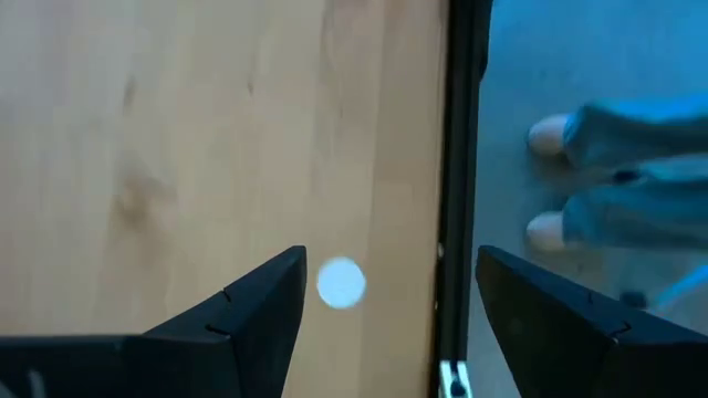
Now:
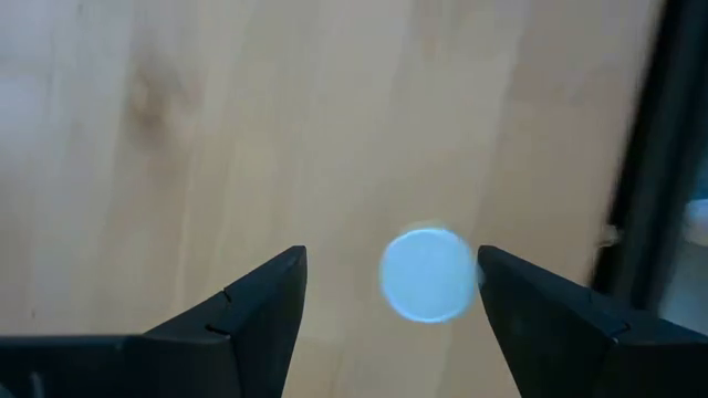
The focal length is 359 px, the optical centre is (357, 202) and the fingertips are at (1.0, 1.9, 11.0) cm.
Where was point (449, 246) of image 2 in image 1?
[353, 271]
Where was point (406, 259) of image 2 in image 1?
[331, 277]
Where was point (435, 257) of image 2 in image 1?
[346, 276]
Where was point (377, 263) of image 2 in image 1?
[314, 282]
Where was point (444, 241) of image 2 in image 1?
[350, 268]
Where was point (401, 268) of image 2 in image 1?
[328, 283]
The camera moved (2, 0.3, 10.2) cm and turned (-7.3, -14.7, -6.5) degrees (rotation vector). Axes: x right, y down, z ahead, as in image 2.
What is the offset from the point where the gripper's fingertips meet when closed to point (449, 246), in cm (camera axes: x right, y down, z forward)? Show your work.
In image 1: (353, 271)
Lens distortion: small, but the shift is too small to rely on once the turn is undone
Depth ≈ 9.9 cm
Right of the camera = (x − centre x) × depth / focal length = (449 − 357) × 9.9 / 359 = 2.5 cm
Down from the camera = (y − centre y) × depth / focal length = (246 − 202) × 9.9 / 359 = 1.2 cm
From the fingertips = (right, down, depth) − fingertips = (2.5, 1.2, 9.9) − (1.0, 1.9, 11.0) = (1.5, -0.7, -1.1) cm
Would closing now pinch that exact spot? yes
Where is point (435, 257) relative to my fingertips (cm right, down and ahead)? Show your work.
In image 1: (346, 276)
Lens distortion: small
Corrected for the turn = (346, 276) rotated by (7.3, 14.7, 6.5) degrees = (433, 234)
Disparity in y = 234 − 257 = -23 px
Pixels from centre = 234 − 202 = 32 px
Depth = (focal length × move down − pixels from centre × move ahead) / disparity = (359 × 0.3 − 32 × 10.2) / (-23) = (107.7 − 326.4) / (-23) = -218.7 / (-23) = 9.5 cm
Right of the camera = (x − centre x) × depth / focal length = (435 − 357) × 9.5 / 359 = 2.1 cm
Down from the camera = (y − centre y) × depth / focal length = (257 − 202) × 9.5 / 359 = 1.5 cm
From the fingertips = (right, down, depth) − fingertips = (2.1, 1.5, 9.5) − (1.0, 1.9, 11.0) = (1.1, -0.4, -1.5) cm
Would closing now pinch that exact spot? yes
